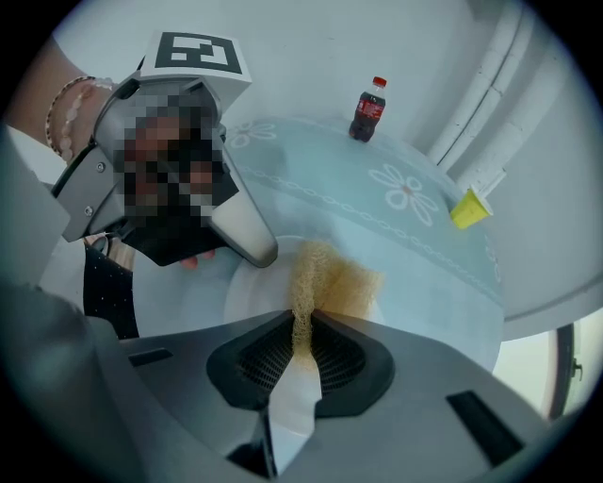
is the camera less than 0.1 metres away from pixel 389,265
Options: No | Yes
No
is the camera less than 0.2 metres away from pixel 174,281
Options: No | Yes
Yes
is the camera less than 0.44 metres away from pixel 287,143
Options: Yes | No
Yes
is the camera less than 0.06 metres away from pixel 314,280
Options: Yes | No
No
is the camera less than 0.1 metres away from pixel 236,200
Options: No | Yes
Yes
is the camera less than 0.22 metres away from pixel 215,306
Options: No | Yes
Yes
